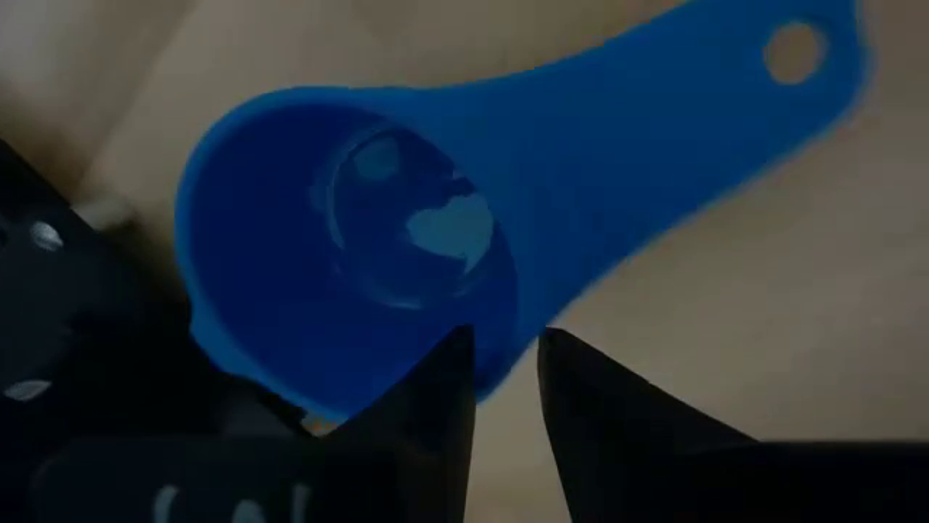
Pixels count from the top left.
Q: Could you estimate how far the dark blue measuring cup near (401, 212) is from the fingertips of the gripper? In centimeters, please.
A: approximately 5.4cm
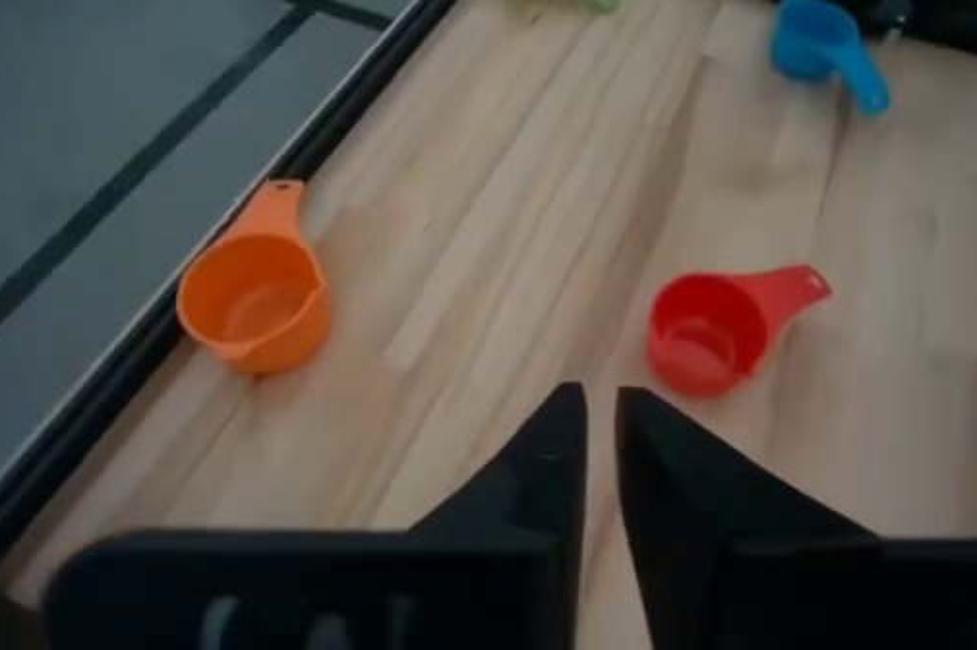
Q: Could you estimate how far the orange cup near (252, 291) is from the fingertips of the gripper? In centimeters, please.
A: approximately 39.0cm
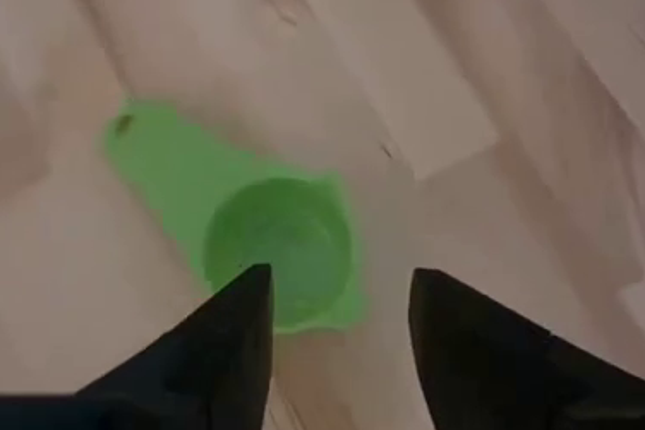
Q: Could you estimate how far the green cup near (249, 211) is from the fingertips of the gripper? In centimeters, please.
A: approximately 11.8cm
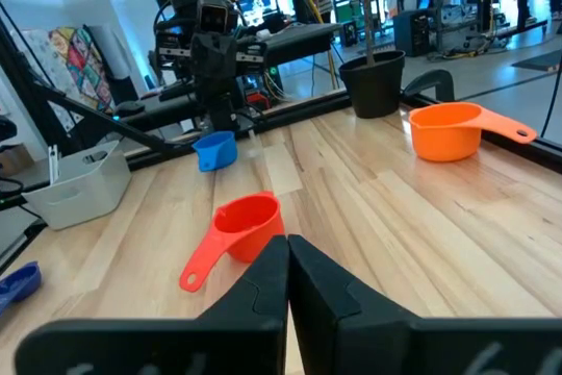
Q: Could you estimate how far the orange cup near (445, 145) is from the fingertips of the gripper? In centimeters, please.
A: approximately 38.4cm
